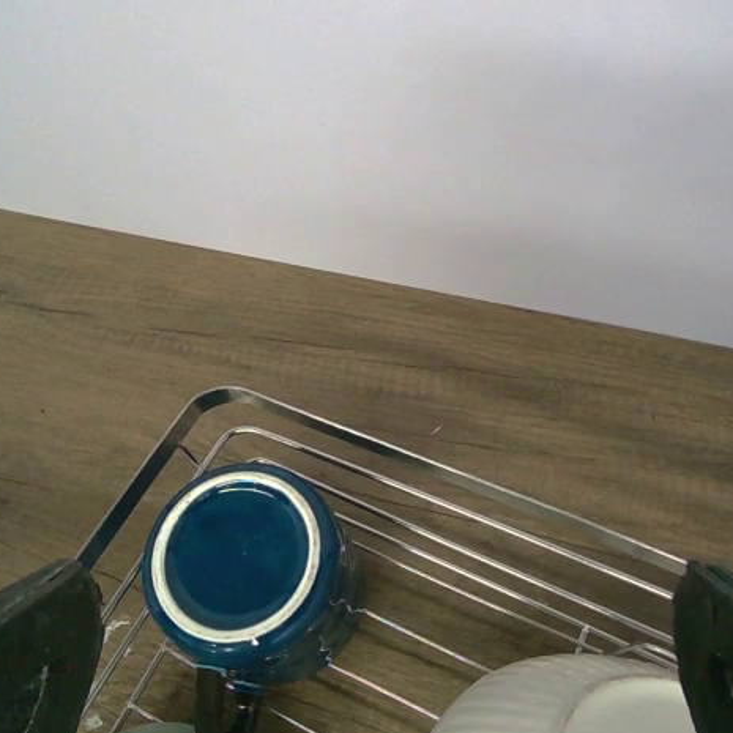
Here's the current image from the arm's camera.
the mug located at (251, 568) horizontal offset from tool tip: left: 5.4 cm
TCP approach offset of the mug located at (251, 568): 12.0 cm
